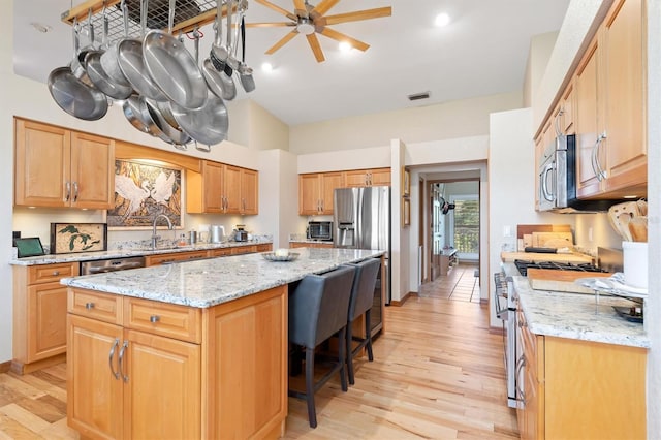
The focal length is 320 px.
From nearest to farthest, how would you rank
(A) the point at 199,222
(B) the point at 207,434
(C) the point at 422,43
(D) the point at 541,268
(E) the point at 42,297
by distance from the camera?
(B) the point at 207,434, (D) the point at 541,268, (E) the point at 42,297, (C) the point at 422,43, (A) the point at 199,222

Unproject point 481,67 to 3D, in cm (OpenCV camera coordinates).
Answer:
(200, -202, 426)

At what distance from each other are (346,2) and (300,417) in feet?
11.9

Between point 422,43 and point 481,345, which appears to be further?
point 422,43

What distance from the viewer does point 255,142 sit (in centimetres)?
561

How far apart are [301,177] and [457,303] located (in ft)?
11.1

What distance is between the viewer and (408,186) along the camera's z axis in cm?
526

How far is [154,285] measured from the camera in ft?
5.22

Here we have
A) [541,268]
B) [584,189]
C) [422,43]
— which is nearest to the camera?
[584,189]

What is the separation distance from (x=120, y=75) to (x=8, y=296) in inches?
89.2

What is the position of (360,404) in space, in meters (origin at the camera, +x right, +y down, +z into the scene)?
(0.21, 1.27, 2.21)

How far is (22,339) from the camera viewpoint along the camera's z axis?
2650mm

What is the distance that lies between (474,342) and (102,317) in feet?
10.6

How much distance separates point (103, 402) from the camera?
162 centimetres

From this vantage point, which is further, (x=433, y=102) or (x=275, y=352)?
(x=433, y=102)

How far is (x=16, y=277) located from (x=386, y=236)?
4.07 m

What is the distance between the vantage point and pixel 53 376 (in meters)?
2.62

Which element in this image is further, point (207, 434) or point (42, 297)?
point (42, 297)

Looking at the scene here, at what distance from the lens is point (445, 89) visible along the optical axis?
15.9 ft

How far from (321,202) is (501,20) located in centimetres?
351

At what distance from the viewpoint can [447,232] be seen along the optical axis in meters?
10.6

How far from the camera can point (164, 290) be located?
148 centimetres

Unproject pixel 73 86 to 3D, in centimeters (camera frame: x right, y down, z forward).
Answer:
(-163, -85, 205)
